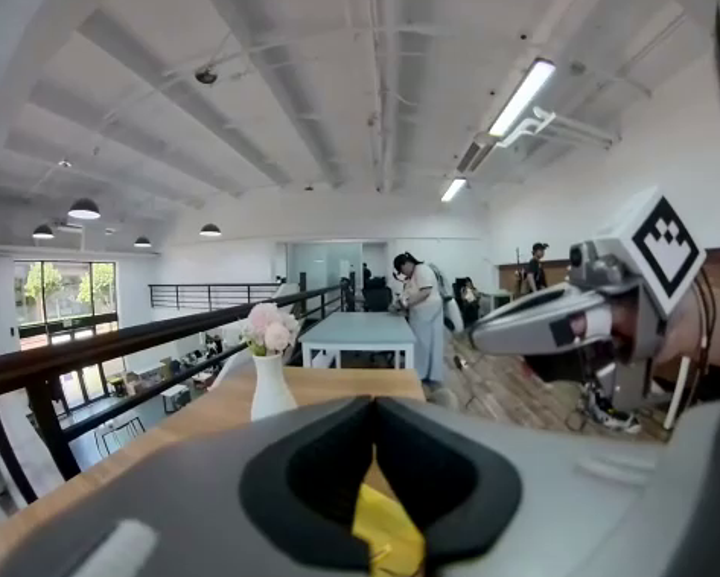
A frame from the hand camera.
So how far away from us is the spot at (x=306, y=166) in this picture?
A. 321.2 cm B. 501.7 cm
B.
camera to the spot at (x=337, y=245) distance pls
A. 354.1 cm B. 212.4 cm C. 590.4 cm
C.
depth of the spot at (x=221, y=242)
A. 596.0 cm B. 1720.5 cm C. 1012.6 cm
A.
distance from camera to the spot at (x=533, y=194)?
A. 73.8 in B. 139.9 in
B.
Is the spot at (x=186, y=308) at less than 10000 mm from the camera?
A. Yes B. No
A.
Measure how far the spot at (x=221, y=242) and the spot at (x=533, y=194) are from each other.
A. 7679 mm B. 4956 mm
A.
